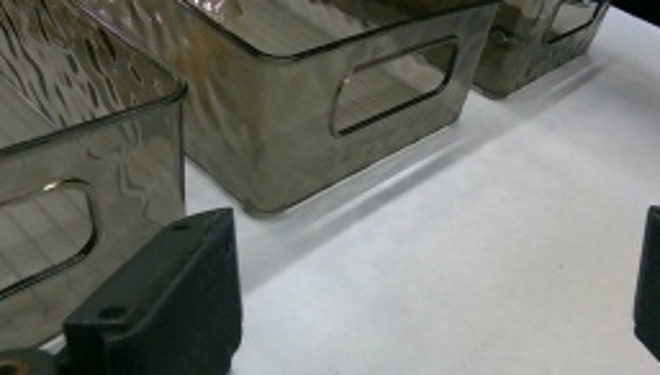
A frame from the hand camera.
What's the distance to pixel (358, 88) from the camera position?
33.2 cm

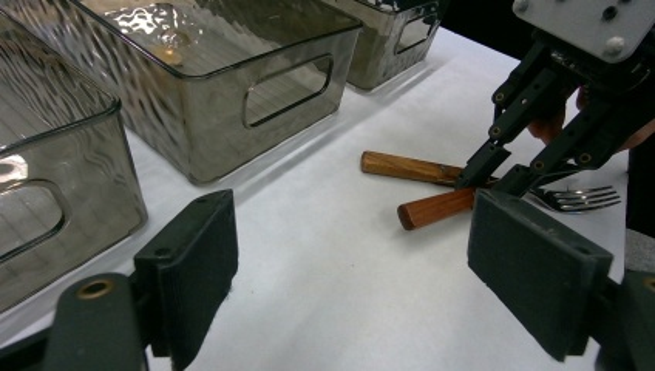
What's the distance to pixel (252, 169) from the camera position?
23.0 cm

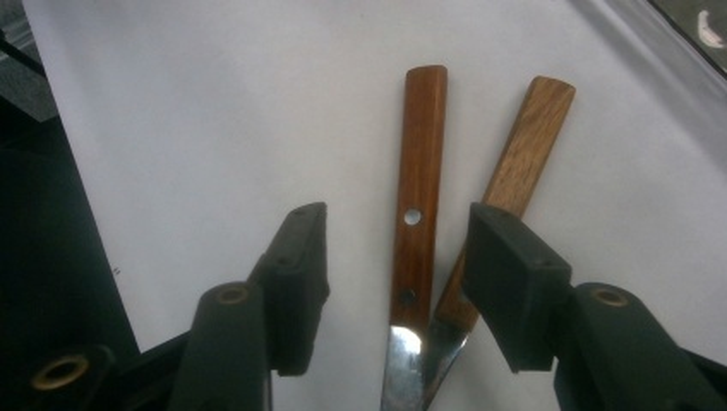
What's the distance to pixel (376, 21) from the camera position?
16.5 cm

